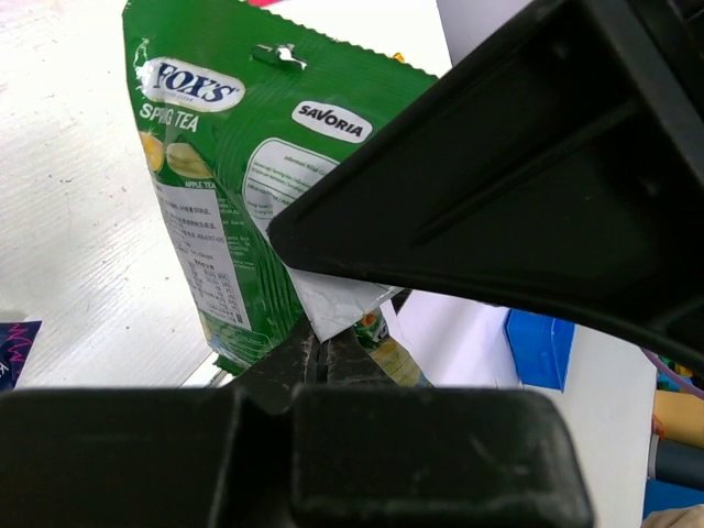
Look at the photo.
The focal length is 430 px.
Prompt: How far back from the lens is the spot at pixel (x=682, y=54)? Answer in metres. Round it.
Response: 0.07 m.

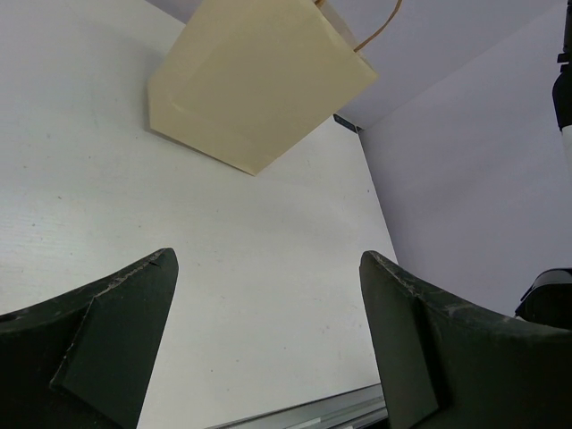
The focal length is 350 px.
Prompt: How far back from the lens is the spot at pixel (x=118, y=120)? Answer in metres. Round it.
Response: 0.49 m.

